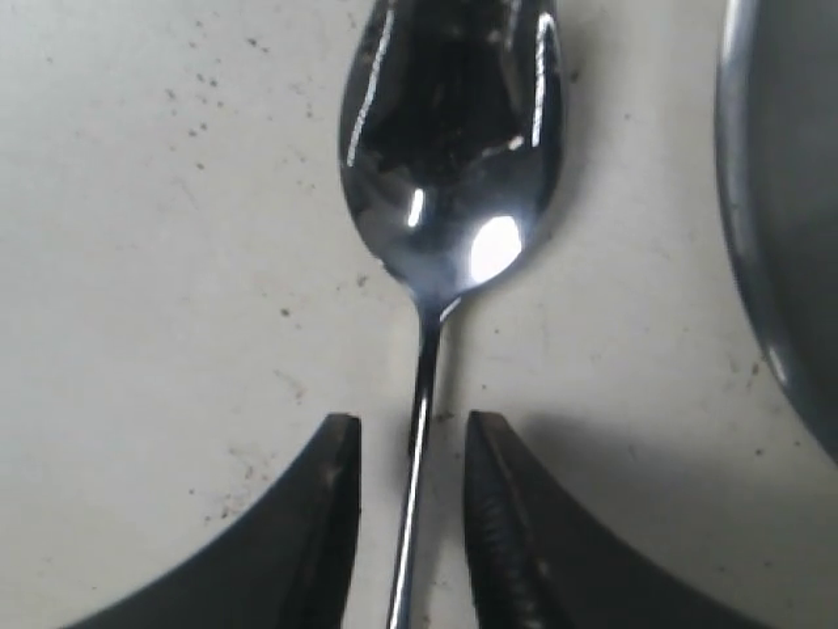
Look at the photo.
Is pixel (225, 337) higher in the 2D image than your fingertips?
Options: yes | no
yes
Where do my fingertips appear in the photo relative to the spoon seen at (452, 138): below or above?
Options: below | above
below
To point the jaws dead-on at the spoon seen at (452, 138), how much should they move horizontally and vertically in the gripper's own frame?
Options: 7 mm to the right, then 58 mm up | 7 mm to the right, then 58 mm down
7 mm to the right, then 58 mm up
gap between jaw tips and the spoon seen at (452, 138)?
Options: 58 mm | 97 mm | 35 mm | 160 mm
58 mm
